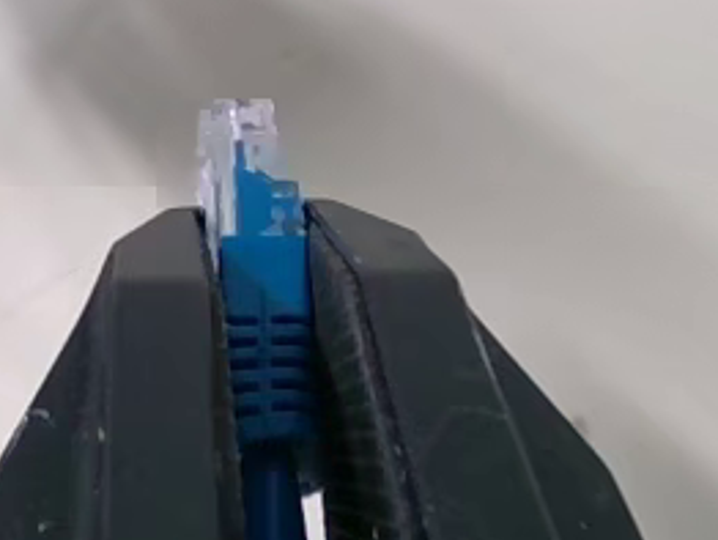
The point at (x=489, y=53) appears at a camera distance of 0.217 metres.
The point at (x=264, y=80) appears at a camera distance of 0.239 metres.
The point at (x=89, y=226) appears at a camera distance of 0.238 metres.
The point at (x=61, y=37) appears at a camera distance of 0.284 metres.
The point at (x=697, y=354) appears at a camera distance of 0.170 metres.
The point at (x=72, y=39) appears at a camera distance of 0.281 metres.
